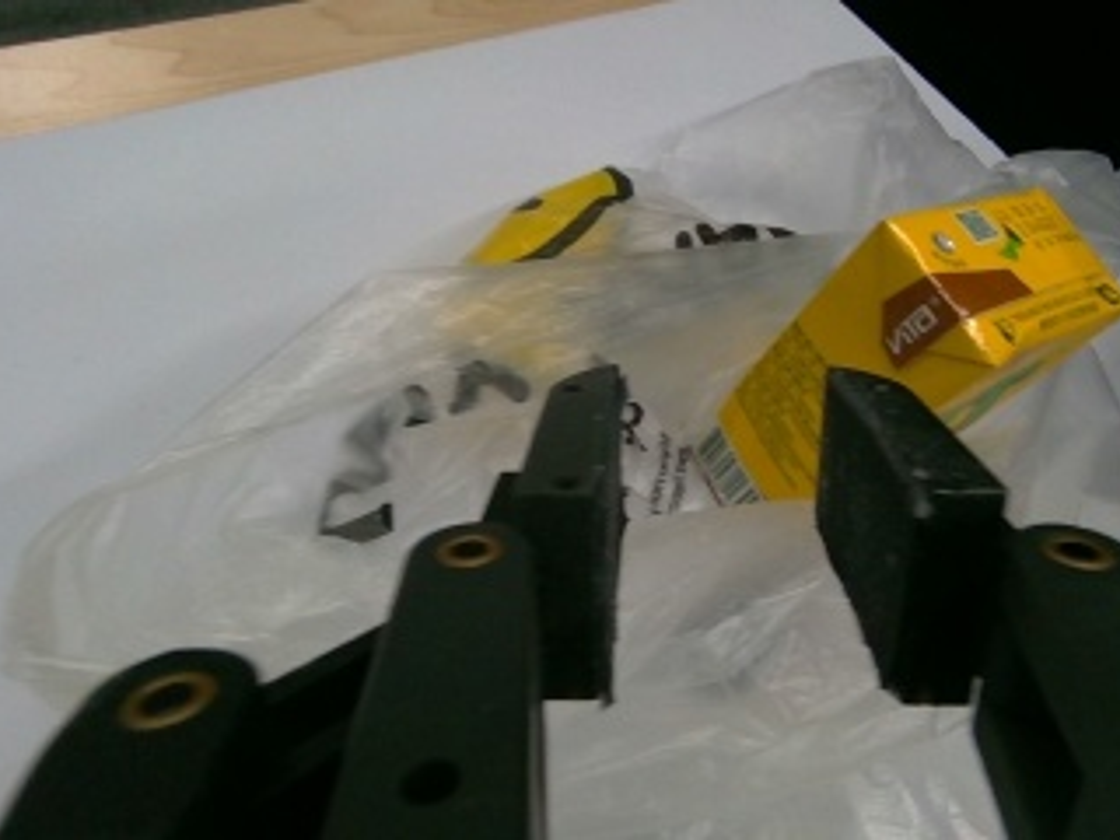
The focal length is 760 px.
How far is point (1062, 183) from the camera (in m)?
0.314
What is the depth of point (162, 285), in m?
0.216
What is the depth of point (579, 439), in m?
0.093
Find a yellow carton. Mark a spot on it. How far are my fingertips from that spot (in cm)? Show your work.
Where the fingertips would meet: at (715, 434), depth ≈ 11.2 cm
Yellow carton: at (974, 288), depth ≈ 16.0 cm
Ahead = object depth − fingertip depth = 16.0 − 11.2 = 4.8 cm
Right of the fingertips ≈ 5.9 cm
Down from the fingertips ≈ -3.0 cm
Total distance = √(ahead² + right² + down²) = √(4.8² + 5.9² + (-3.0)²) = 8.2 cm
